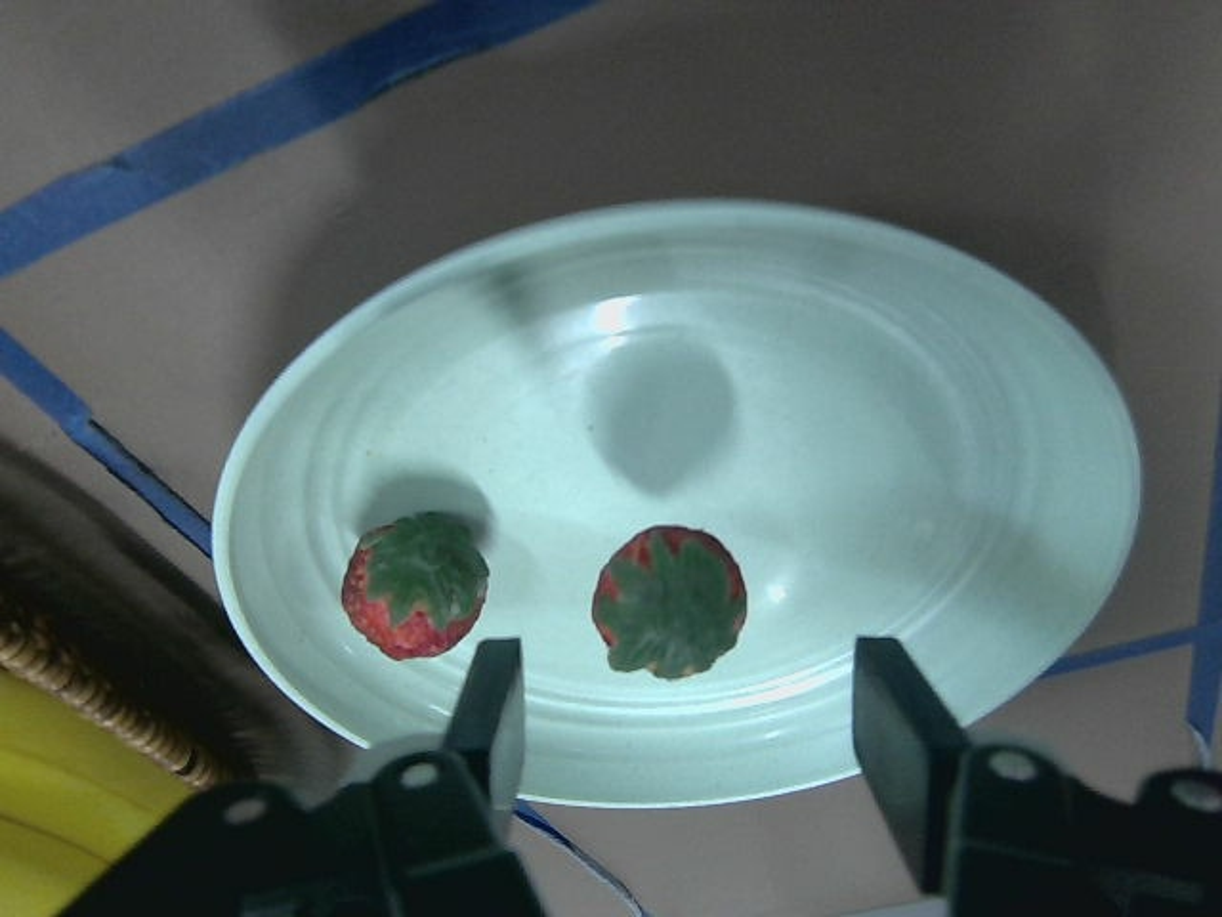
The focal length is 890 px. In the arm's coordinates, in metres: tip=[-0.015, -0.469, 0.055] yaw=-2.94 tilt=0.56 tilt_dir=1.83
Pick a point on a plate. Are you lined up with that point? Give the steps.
Plate: pixel (816, 386)
Going straight down, the gripper lands at: (677, 529)
Gap right in the picture ≈ 0.030 m
Gap up in the picture ≈ 0.020 m
Picture right, in the arm's axes = (cos(yaw), sin(yaw)) = (cos(-2.94), sin(-2.94)) = (-0.980, -0.200)
Picture up, in the arm's axes = (-sin(yaw), cos(yaw)) = (0.200, -0.980)
Move = gap right * picture right + gap up * picture up = 0.030 * (-0.980, -0.200) + 0.020 * (0.200, -0.980) = (-0.025, -0.026) m
New position = tip + move = (-0.015, -0.469) + (-0.025, -0.026) = (-0.040, -0.495) m
Length of the move = sqrt((-0.025)^2 + (-0.026)^2) = 0.036 m
Lined up (within 0.02 m)? 0.036 >= 0.02, so no
